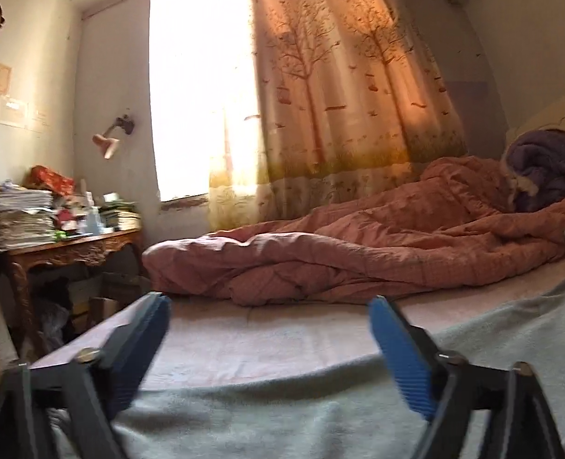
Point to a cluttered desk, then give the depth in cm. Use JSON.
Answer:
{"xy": [75, 244], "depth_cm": 92.4}

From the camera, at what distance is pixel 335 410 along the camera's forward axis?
0.237 meters

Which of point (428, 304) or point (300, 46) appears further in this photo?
point (300, 46)

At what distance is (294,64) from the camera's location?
1.452 meters

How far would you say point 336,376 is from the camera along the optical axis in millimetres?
282

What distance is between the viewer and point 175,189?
1.488m

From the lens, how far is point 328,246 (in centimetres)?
60.8

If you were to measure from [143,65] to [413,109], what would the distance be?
1670 millimetres

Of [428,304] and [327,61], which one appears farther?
[327,61]

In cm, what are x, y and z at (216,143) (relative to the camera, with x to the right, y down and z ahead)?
(-33.9, -44.2, 139.4)

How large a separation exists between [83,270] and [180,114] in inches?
40.39

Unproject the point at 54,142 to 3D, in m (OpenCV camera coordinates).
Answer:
(-1.443, -0.546, 1.317)

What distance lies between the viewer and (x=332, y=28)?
1282mm

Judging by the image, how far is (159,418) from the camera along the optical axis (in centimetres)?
21.9

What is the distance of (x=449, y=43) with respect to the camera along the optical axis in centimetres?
135.3

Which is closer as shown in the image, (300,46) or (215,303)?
(215,303)

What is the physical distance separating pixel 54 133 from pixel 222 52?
46.95 inches

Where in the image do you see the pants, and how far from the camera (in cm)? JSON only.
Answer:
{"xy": [269, 433], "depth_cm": 21.5}

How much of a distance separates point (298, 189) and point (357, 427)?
128.6 centimetres
